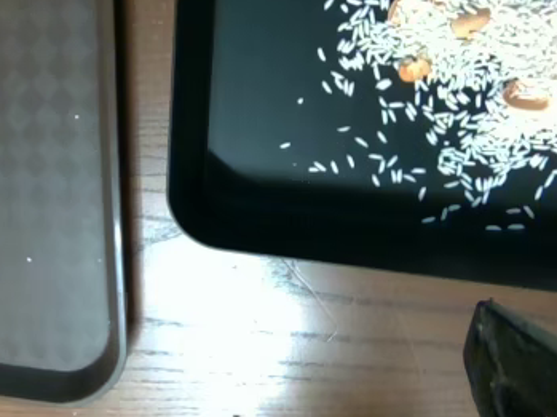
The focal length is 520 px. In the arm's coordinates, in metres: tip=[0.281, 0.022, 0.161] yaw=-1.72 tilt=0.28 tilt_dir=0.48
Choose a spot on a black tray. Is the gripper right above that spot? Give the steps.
Black tray: at (241, 111)
Where the gripper would land: (262, 157)
Offset right in the image: about -0.011 m
Offset up in the image: about 0.024 m
Image right, in the arm's axes = (cos(yaw), sin(yaw)) = (cos(-1.72), sin(-1.72)) = (-0.149, -0.989)
Image up, in the arm's axes = (-sin(yaw), cos(yaw)) = (0.989, -0.149)
Move = offset right * image right + offset up * image up = -0.011 * (-0.149, -0.989) + 0.024 * (0.989, -0.149) = (0.025, 0.007) m
Target = tip + move = (0.281, 0.022) + (0.025, 0.007) = (0.306, 0.029) m
Length of the move = sqrt(0.025^2 + 0.007^2) = 0.026 m
Lined up (within 0.02 m)? 0.026 >= 0.02, so no
